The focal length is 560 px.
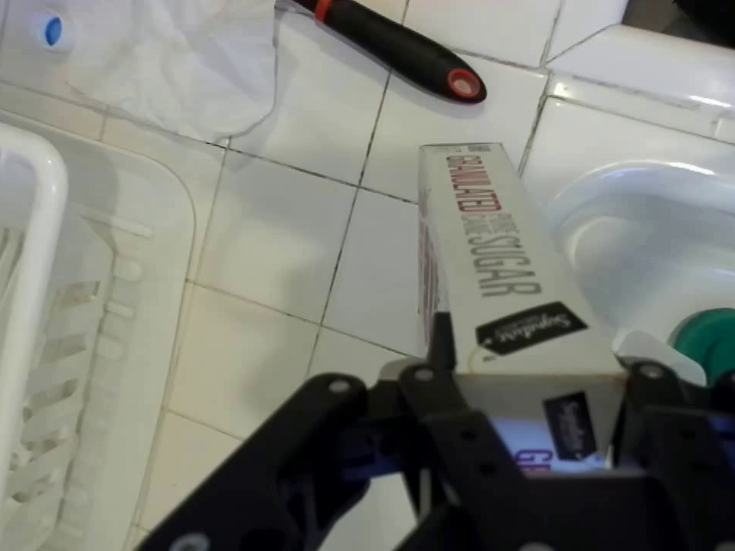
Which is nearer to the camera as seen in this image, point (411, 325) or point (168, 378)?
point (411, 325)

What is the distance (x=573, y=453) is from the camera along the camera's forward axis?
127 mm

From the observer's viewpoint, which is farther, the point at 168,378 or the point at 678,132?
the point at 168,378

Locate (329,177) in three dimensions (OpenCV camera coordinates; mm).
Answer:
(-29, -75, 436)

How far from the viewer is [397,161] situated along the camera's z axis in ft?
1.379

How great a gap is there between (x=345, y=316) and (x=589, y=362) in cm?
32.0

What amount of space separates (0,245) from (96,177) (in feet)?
0.329

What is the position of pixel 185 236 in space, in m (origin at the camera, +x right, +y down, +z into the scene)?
(-0.147, -0.031, 0.469)

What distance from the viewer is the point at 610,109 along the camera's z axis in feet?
1.236

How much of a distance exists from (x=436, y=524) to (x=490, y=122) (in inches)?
14.00

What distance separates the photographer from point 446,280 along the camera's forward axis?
0.161m

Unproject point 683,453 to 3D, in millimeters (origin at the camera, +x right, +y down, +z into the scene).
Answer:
(51, 29, 88)

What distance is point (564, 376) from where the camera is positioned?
4.95 inches

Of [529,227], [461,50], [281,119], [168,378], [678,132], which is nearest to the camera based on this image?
[529,227]

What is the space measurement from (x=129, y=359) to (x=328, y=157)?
242 millimetres

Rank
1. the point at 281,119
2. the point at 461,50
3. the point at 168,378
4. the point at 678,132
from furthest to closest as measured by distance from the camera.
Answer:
the point at 168,378
the point at 281,119
the point at 461,50
the point at 678,132

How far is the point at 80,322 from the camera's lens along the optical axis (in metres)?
0.452

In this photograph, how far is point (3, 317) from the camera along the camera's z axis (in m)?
0.501

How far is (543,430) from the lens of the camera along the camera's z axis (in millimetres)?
127

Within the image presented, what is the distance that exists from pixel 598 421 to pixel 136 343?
43.7 centimetres

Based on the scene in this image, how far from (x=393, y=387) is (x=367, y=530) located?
1.092 ft

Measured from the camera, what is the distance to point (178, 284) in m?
0.474
